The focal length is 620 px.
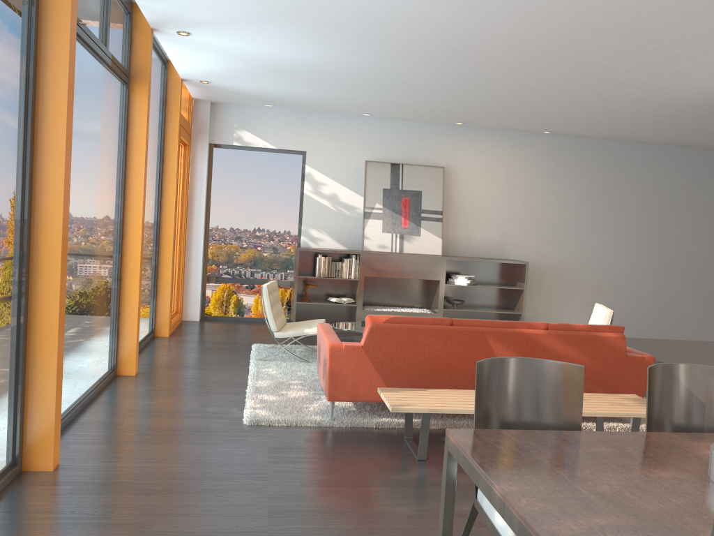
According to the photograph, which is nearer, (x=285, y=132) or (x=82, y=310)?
(x=82, y=310)

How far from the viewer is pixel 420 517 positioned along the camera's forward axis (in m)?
3.23

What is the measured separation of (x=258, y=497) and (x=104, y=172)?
2.99m

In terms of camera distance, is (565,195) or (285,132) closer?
(285,132)

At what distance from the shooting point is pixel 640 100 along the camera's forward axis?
7.03 metres

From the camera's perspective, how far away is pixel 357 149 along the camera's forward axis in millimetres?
9253

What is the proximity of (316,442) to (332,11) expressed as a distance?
323cm

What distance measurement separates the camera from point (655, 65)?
18.6 ft

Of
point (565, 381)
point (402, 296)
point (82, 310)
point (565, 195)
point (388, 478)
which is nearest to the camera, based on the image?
point (565, 381)

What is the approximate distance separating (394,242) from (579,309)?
3.31m

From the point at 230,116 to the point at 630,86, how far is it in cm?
532

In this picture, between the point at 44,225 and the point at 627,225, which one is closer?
the point at 44,225

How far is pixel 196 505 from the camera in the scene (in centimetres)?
320

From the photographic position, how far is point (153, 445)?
399 centimetres

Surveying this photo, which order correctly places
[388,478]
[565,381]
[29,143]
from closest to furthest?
[565,381] → [29,143] → [388,478]

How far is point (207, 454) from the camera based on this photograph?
12.8 feet

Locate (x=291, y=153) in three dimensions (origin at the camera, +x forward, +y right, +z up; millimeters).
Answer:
(9160, -966, 1619)

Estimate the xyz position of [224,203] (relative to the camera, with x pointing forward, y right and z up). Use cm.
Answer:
(910, -194, 87)

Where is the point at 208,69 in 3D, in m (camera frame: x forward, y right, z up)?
(6.92, -1.66, 2.16)

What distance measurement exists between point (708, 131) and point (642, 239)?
204 cm

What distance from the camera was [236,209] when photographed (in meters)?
9.12

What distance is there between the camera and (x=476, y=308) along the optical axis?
30.5 ft

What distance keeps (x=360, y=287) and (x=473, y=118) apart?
2.89 metres
